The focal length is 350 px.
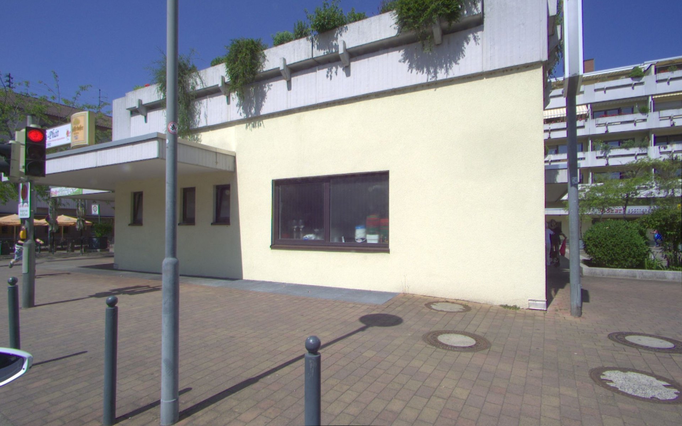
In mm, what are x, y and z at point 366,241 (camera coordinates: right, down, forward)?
(524, 448, 7269)

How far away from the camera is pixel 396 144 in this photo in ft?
22.4

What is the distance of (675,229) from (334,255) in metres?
9.72

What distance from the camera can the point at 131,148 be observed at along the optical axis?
7.44m

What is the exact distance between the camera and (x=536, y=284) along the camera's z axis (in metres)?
5.66

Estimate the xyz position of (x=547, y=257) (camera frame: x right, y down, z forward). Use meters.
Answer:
(3.31, 0.59, 5.58)

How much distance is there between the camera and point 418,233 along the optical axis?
6.60m

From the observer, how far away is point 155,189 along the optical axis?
34.0 ft

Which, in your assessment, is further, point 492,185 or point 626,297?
point 626,297

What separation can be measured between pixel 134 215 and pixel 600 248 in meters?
14.1

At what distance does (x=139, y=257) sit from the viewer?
10.6m

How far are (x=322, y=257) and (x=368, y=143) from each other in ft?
8.25

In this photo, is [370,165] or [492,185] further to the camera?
[370,165]

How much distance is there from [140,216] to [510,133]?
1056 centimetres

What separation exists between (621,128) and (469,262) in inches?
1272

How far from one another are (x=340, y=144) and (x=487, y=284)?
12.7 feet

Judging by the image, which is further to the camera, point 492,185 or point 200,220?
point 200,220

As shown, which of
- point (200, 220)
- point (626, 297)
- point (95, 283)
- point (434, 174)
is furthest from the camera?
point (200, 220)

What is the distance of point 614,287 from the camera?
8165 millimetres

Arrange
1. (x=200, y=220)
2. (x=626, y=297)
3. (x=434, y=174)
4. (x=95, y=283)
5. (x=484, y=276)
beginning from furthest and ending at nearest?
(x=200, y=220) → (x=95, y=283) → (x=626, y=297) → (x=434, y=174) → (x=484, y=276)

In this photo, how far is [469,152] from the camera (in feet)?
20.3

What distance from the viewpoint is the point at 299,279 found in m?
7.84

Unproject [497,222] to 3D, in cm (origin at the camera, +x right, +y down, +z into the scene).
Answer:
(268, 4, 597)
